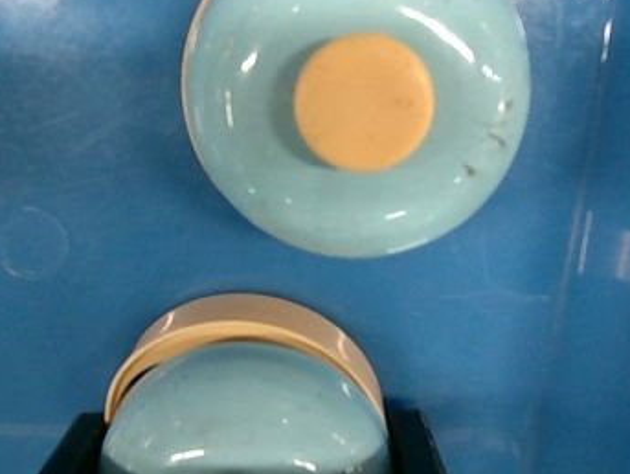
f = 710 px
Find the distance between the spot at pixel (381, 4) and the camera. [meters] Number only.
0.101
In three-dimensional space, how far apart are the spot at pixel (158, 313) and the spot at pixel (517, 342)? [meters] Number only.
0.077
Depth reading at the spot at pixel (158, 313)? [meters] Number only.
0.155
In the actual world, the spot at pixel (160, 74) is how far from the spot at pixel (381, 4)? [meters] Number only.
0.057
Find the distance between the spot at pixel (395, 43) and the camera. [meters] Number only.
0.097
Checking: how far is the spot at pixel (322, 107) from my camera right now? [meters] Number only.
0.099
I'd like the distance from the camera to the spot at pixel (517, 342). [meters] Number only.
0.155
